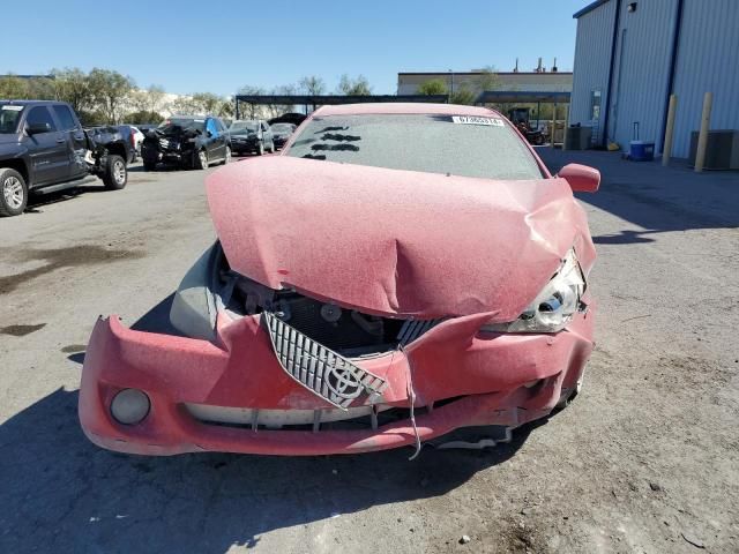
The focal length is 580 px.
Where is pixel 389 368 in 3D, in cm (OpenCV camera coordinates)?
(8, 34, 217)

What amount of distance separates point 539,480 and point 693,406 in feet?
3.94

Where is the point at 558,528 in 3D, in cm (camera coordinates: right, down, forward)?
(74, 99, 229)

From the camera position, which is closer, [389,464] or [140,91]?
[389,464]

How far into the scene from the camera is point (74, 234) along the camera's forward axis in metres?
8.61

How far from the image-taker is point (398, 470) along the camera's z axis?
2689mm

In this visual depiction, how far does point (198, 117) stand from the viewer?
67.1 feet

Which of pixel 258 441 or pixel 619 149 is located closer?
pixel 258 441

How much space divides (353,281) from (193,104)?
66.8m

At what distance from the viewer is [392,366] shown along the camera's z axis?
2.18 m

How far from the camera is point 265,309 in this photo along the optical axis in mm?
2344

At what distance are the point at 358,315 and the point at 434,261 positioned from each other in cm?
41

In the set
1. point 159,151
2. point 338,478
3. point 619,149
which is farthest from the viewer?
point 619,149

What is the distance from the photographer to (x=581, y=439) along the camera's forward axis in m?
2.90

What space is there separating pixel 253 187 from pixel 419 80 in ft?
255

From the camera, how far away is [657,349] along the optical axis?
3.97 meters

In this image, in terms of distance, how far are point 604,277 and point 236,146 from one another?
22426 millimetres

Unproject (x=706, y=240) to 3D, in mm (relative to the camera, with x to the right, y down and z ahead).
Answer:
(4286, -463, 7422)

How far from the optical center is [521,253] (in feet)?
7.98

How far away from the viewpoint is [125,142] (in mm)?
14391

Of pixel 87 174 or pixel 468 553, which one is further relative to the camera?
pixel 87 174

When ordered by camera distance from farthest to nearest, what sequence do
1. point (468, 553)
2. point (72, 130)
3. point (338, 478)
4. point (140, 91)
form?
point (140, 91) > point (72, 130) > point (338, 478) > point (468, 553)

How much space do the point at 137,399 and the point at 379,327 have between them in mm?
997
